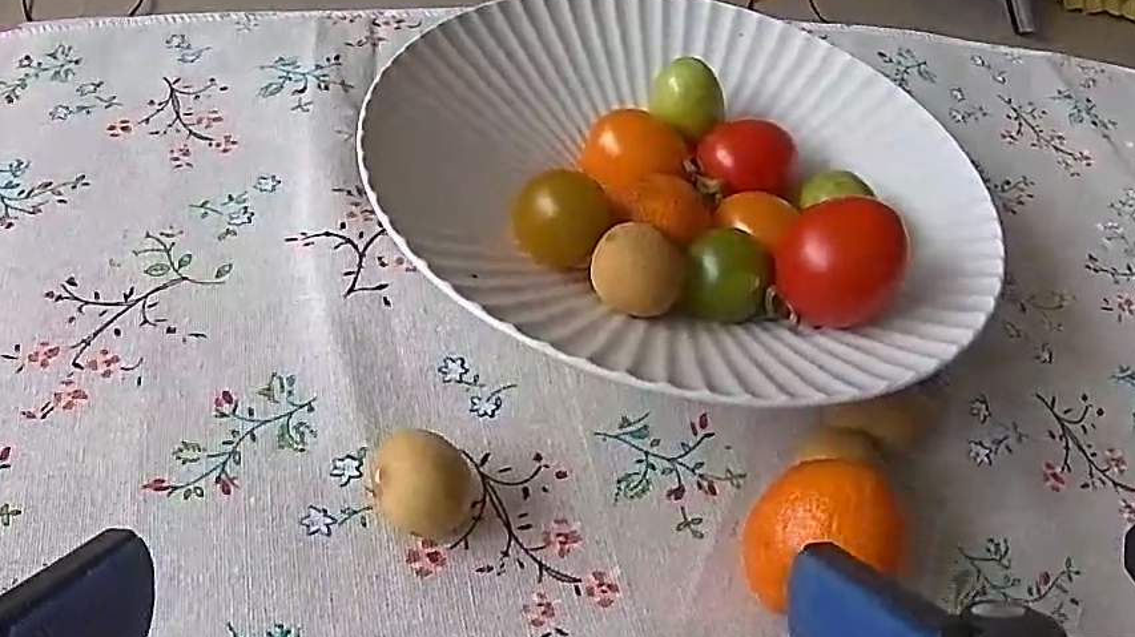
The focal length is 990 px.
If the wrist camera were aimed at the tan round fruit at (636,267), which way should it pan to aim at the red tomato at (844,250), right or left? Right
If the tan round fruit at (636,267) stays put and the red tomato at (844,250) is nudged so they touch, which way is the red tomato at (844,250) nudged, right or left, as the camera sees it? Left
